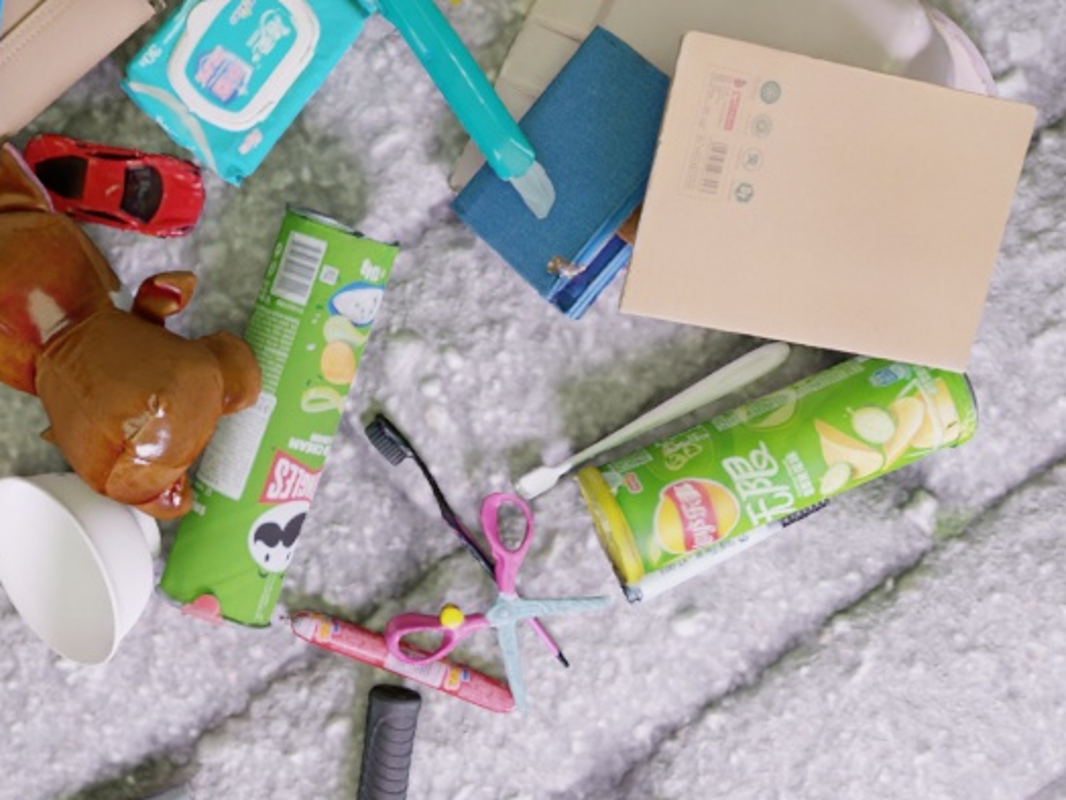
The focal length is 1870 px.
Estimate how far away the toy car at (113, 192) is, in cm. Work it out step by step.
Edge pixels: (24, 162), (205, 196)
Physical size across the view ≈ 10.5 cm
Size in the image = √((205 - 24)² + (196 - 162)²) = 184 px
Depth = focal length × physical size / size in the image = 1870 × 10.5 / 184 = 106.7 cm
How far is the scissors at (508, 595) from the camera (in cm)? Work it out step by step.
Edge pixels: (517, 494), (392, 659)
Physical size across the view ≈ 12.0 cm
Size in the image = √((517 - 392)² + (659 - 494)²) = 207 px
Depth = focal length × physical size / size in the image = 1870 × 12.0 / 207 = 108.4 cm
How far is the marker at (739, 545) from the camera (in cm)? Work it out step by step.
Edge pixels: (624, 597), (827, 504)
Physical size across the view ≈ 13.0 cm
Size in the image = √((827 - 624)² + (597 - 504)²) = 223 px
Depth = focal length × physical size / size in the image = 1870 × 13.0 / 223 = 109.0 cm
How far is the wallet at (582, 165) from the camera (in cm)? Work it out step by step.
Edge pixels: (669, 77), (512, 269)
Physical size across the view ≈ 13.5 cm
Size in the image = √((669 - 512)² + (269 - 77)²) = 248 px
Depth = focal length × physical size / size in the image = 1870 × 13.5 / 248 = 101.8 cm
